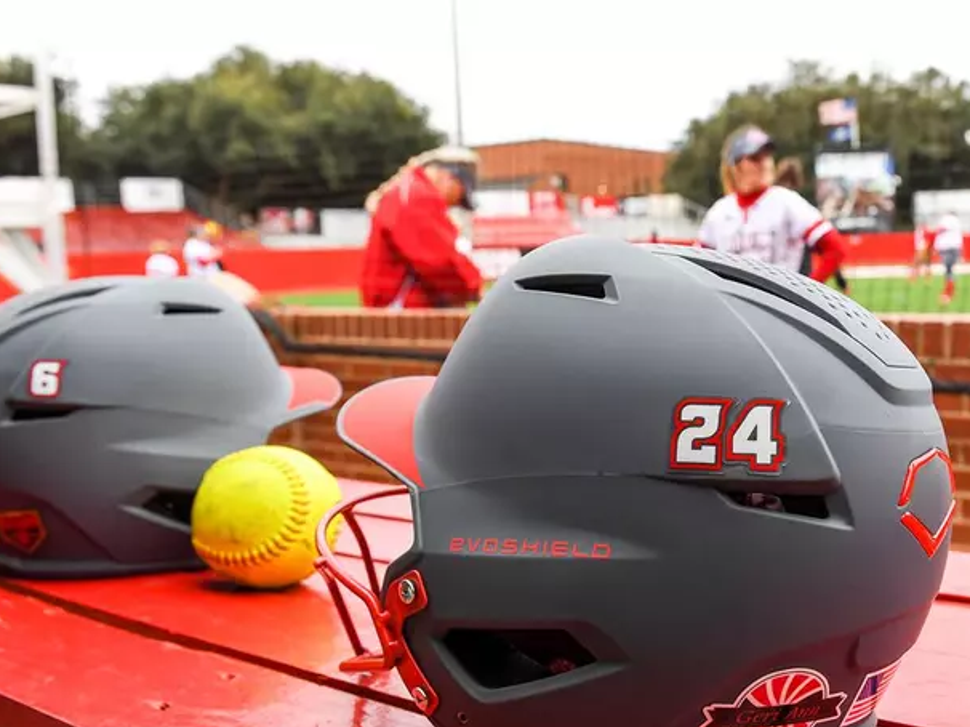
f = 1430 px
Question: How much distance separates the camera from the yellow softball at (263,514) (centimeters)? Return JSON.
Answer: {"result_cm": 92.2}

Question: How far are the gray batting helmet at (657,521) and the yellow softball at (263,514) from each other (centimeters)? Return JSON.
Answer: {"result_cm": 40.7}

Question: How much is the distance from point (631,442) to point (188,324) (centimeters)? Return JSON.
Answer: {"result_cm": 50.5}

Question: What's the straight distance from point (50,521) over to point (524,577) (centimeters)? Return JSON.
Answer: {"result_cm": 49.2}

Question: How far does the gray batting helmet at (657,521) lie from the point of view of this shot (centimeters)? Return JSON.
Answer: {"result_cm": 61.2}

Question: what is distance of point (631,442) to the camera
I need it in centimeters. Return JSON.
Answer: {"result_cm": 61.4}

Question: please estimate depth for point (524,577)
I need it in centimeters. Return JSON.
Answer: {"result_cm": 62.5}

